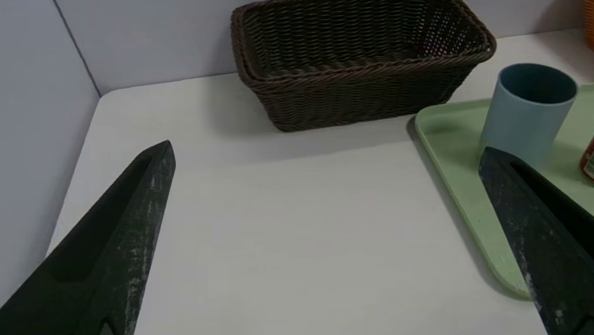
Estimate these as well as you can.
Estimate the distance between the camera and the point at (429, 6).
22.3in or so.
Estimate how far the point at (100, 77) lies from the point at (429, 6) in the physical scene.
Straight line: 19.0in.
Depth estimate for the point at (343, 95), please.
Roughly 18.7in.
